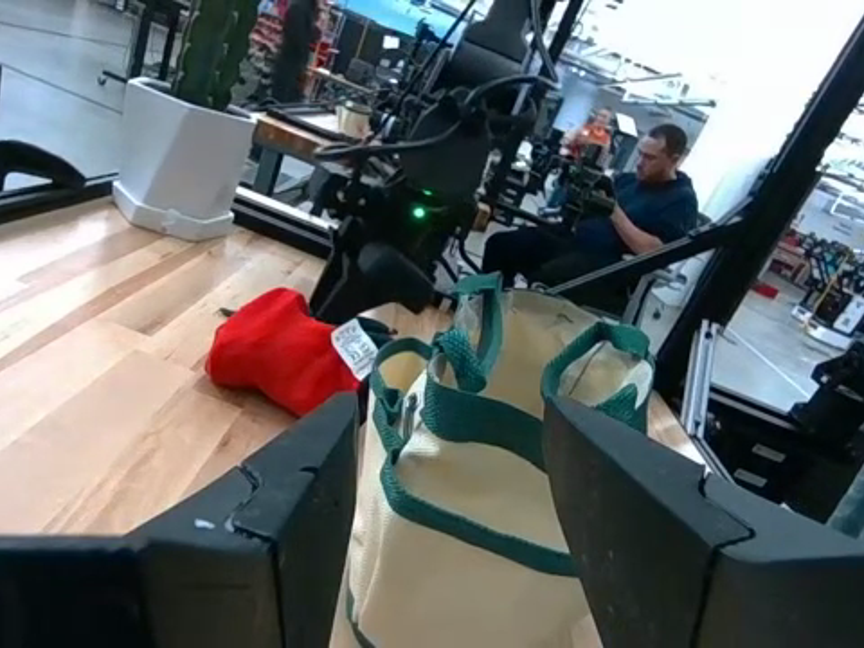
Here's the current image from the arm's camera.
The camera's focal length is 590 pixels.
Prompt: Tell me whether the jaws would still fall short of the red glove once pushed 8 in along their axis. (yes/no)
Response: Yes

Prompt: In the direction the gripper is pointing, how far off is the small white tag located at (353, 344), in inches?
Response: 10.6

Prompt: Camera view: the small white tag located at (353, 344) left or right of the gripper?
Response: left

Prompt: Tell me which way, left or right, the TCP should go for the red glove.
Response: left

